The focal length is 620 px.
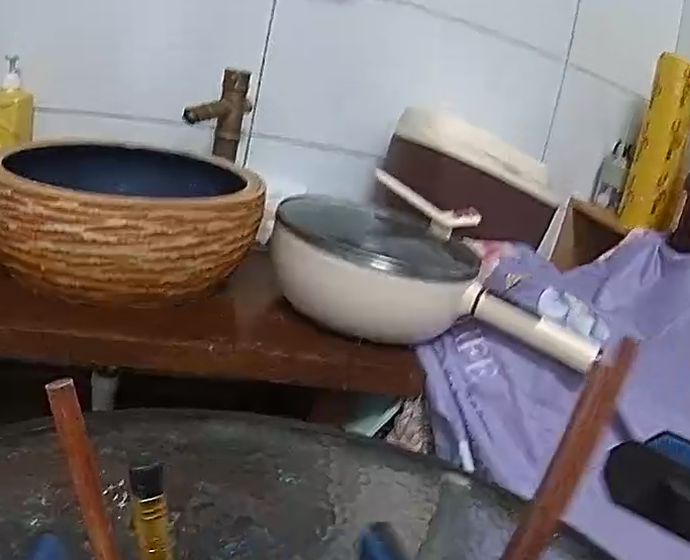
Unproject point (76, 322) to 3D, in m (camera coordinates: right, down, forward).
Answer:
(-0.304, 0.044, 0.658)

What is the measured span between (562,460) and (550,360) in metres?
0.59

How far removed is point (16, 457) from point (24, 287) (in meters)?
0.34

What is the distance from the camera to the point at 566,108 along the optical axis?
3.993 feet

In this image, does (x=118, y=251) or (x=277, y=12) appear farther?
(x=277, y=12)

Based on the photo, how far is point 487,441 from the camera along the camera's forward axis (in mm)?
757

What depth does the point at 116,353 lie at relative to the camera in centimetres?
65.3

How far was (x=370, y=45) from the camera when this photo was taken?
42.18 inches

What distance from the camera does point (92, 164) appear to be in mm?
899

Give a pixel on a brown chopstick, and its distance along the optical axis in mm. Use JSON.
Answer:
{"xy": [93, 513], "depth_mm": 155}

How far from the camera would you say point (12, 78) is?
0.87 meters

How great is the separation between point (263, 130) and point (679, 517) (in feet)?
3.35

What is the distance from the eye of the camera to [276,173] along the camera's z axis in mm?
1112

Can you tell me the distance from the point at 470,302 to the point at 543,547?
1.931 ft

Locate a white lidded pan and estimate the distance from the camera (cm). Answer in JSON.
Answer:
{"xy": [365, 284], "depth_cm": 73.1}

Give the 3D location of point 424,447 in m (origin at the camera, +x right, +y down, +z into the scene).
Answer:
(0.112, 0.220, 0.808)

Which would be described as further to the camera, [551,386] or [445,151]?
[445,151]

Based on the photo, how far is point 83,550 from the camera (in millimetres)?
362

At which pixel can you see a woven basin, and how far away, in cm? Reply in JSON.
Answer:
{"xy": [122, 219], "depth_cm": 63.8}

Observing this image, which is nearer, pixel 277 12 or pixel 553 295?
pixel 553 295
